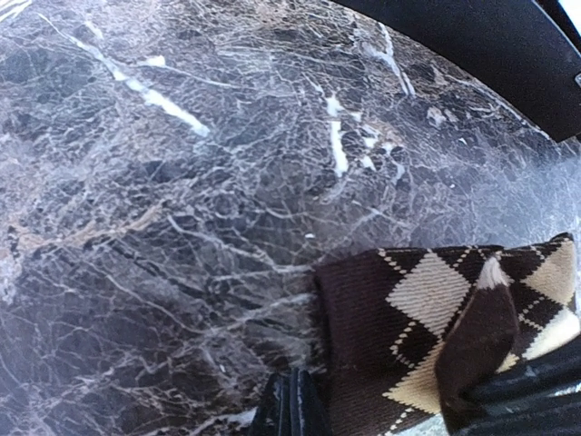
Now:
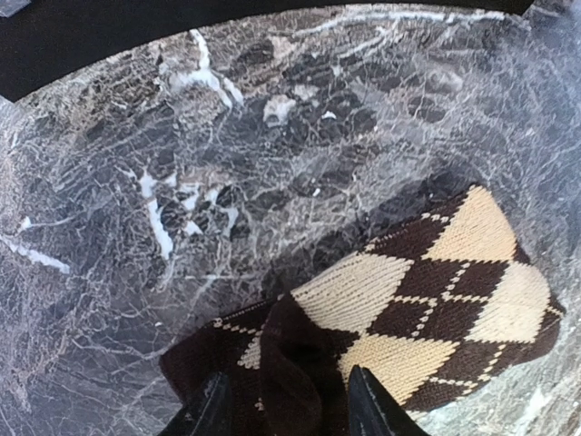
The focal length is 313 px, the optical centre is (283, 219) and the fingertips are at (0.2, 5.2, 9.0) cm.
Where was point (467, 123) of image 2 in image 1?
[525, 192]
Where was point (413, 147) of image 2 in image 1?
[500, 189]
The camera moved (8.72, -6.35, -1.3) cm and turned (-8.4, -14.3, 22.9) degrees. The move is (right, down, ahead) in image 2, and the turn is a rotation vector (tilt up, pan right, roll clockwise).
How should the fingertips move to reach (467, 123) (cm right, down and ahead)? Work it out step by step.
Same point in image 1: (525, 192)
Lens distortion: too large to triangulate
Depth ≈ 13.0 cm
Right of the camera ≈ 9.1 cm
Down from the camera ≈ -4.7 cm
From the fingertips = (right, down, depth) − fingertips = (9.1, -4.7, 13.0) − (0.2, 5.2, 9.0) = (8.9, -9.9, 4.0) cm
If I closed now, would that point be between the fingertips? no
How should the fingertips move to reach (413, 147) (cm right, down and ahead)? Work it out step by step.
Same point in image 1: (500, 189)
Lens distortion: too large to triangulate
Depth ≈ 12.8 cm
Right of the camera ≈ 5.8 cm
Down from the camera ≈ -3.2 cm
From the fingertips = (right, down, depth) − fingertips = (5.8, -3.2, 12.8) − (0.2, 5.2, 9.0) = (5.6, -8.4, 3.8) cm
If I closed now, would that point be between the fingertips? no
